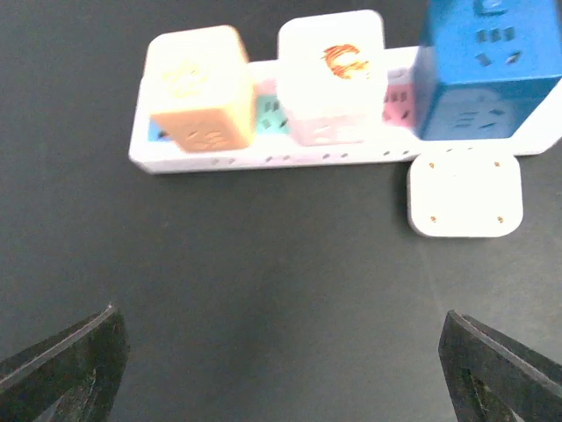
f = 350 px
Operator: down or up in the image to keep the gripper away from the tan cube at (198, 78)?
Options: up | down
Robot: down
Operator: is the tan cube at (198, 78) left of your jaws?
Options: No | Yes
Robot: Yes
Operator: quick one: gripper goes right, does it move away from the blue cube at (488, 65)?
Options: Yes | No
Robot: No
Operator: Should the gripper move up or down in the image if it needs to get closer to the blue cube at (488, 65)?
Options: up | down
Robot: up
